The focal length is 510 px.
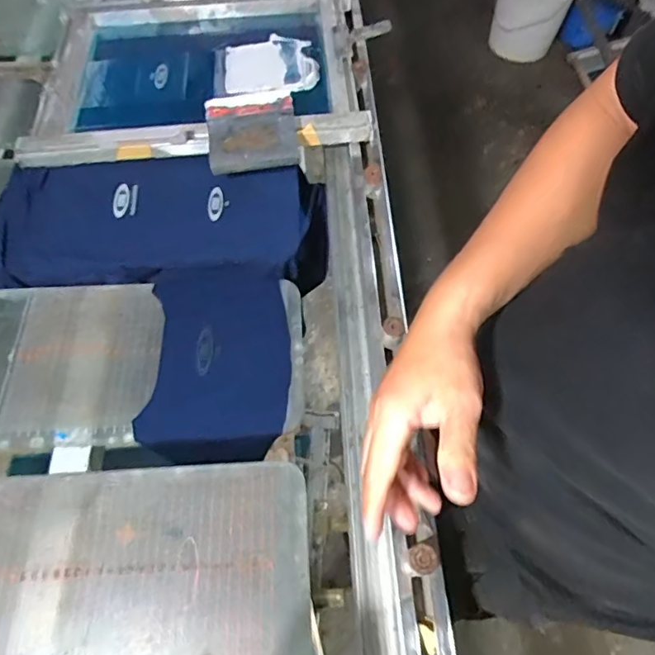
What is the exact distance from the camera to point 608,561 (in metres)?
0.339

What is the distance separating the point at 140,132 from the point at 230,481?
1.646 feet

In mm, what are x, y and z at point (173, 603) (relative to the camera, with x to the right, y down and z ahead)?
(-140, 251, 476)

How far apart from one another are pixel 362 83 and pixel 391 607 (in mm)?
710

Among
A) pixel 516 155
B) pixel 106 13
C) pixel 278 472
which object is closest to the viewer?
pixel 278 472

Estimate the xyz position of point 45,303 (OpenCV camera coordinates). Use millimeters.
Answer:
(-344, -30, 621)

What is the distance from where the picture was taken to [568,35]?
2.289 metres

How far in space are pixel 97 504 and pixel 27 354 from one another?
7.85 inches

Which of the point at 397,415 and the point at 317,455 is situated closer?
the point at 397,415

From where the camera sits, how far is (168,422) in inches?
22.25

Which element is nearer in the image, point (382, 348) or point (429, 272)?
point (382, 348)

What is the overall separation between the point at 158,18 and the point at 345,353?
709 millimetres

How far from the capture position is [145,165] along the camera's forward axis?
0.728 meters

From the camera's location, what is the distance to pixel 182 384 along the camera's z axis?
22.84 inches

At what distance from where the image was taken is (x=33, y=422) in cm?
55.2

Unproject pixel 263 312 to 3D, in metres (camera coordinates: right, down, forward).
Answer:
(-0.078, -0.019, 0.627)

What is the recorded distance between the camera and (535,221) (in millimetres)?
382

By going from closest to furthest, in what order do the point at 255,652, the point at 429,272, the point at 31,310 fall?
the point at 255,652 → the point at 31,310 → the point at 429,272

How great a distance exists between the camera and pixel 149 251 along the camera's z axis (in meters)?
0.667

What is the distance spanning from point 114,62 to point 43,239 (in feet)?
1.258

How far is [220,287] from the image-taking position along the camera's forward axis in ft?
2.112

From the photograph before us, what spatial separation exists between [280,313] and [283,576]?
288 millimetres

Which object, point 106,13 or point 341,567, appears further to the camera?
point 341,567
